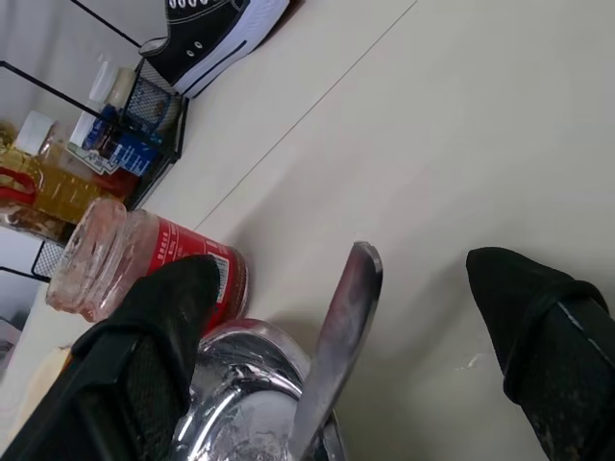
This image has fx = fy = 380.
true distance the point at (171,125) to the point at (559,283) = 52.9cm.
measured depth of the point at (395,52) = 19.4cm.
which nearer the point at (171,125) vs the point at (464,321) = The point at (464,321).
